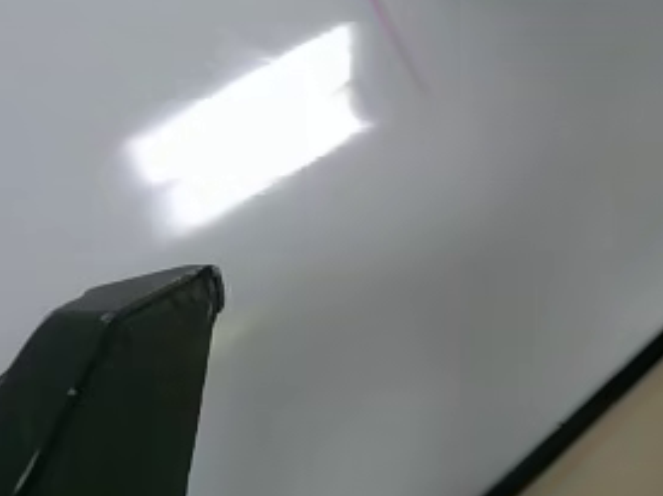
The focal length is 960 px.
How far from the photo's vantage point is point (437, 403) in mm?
166

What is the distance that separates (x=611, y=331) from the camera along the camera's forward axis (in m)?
0.177

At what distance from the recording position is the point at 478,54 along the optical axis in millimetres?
180

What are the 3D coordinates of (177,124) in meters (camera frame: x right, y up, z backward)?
(-0.025, 0.021, -0.161)

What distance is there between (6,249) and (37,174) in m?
0.012

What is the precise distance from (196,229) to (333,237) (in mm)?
23

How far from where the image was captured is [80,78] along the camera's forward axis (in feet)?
0.520

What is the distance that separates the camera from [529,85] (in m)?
0.182

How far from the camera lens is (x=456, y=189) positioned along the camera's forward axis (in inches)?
6.83

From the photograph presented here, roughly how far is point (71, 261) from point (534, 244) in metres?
0.081

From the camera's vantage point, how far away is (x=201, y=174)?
161mm

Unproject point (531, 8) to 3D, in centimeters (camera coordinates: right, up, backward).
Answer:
(4.0, 4.8, -18.5)

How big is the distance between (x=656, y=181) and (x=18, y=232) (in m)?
0.119

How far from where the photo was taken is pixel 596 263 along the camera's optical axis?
17.9 cm

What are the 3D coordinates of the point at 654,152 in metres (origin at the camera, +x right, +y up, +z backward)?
(0.066, 0.020, -0.188)

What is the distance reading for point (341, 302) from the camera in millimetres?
164

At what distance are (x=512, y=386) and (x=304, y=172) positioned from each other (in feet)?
0.175
